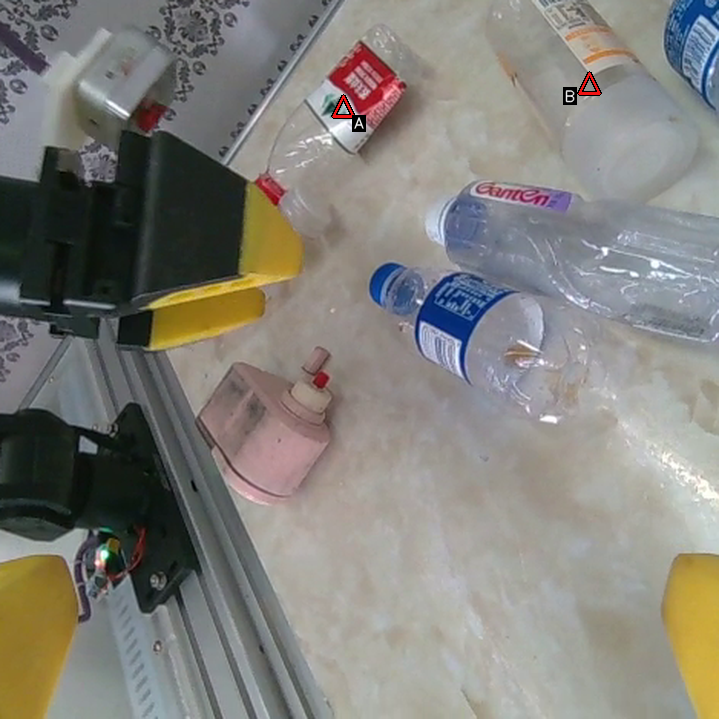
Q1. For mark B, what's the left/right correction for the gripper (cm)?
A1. 11.4 right

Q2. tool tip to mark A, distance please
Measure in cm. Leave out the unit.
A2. 43.3

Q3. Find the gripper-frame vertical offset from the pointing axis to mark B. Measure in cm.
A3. 6.6 up

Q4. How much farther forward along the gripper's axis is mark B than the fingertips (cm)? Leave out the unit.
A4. 26.7

